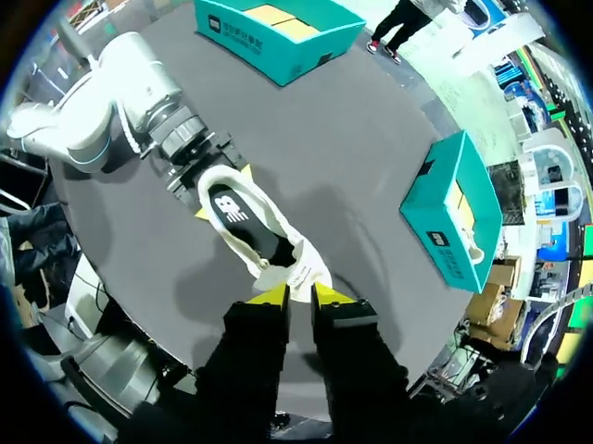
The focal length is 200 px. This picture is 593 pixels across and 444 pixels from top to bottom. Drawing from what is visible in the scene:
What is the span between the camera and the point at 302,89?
15.60 inches

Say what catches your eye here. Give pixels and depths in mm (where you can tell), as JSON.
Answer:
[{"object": "tongue", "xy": [294, 274]}, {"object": "dark insole", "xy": [231, 208], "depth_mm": 303}]

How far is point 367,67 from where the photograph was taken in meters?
0.459

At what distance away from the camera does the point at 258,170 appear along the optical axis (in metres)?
0.360

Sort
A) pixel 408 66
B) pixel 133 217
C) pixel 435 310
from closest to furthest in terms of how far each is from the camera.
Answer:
1. pixel 133 217
2. pixel 435 310
3. pixel 408 66

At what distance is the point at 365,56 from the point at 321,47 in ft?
0.879

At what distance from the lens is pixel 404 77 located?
153.8 cm

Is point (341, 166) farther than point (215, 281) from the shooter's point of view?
Yes

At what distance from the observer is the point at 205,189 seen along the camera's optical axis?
23.9 centimetres

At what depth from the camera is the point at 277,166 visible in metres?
0.370

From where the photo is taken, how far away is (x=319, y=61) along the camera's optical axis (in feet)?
1.260

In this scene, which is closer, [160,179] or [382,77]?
[160,179]

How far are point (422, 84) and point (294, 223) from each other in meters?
2.458

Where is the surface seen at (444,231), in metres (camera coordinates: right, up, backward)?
(0.321, -0.042, -0.353)

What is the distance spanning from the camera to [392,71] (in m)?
1.491

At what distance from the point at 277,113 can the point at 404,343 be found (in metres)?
0.706

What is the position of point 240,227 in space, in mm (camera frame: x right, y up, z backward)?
(-98, -23, -309)

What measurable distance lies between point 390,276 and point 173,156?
0.487m
